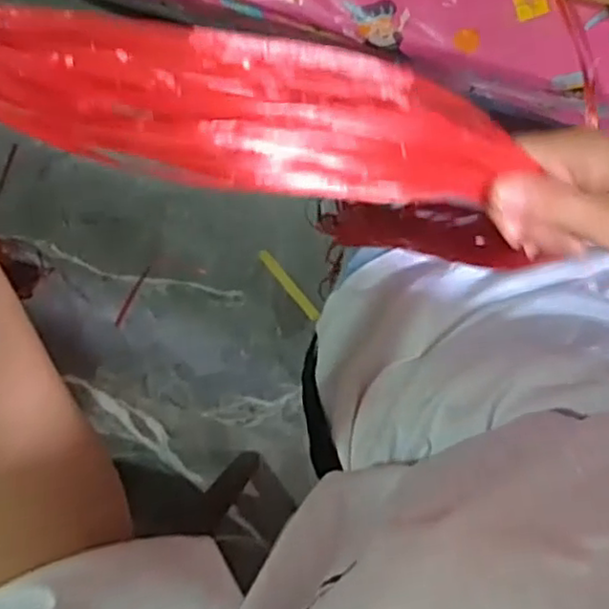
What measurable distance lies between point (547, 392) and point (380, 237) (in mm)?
193

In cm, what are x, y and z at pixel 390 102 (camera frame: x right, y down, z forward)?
(3.4, -7.8, 24.4)

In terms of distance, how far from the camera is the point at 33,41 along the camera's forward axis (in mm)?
218

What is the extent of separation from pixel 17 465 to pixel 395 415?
25.5 cm

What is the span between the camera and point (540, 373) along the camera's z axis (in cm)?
44.8

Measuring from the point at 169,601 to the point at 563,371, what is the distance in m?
0.271

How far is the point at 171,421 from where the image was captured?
51.63 inches

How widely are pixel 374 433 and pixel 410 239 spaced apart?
0.145 metres

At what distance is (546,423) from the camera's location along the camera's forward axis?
392 millimetres

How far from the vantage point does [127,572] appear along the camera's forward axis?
0.338 meters

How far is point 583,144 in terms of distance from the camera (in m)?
0.275

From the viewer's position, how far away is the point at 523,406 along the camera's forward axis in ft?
1.437

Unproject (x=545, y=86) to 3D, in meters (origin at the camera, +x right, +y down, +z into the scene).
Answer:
(0.161, -0.144, 0.404)

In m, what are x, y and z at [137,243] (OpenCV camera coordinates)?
(-0.296, -0.122, 1.272)

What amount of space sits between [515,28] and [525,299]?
8.94 inches

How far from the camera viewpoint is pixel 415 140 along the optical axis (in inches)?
9.97

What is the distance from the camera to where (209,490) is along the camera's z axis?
122.9cm

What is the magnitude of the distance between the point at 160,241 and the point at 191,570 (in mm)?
968
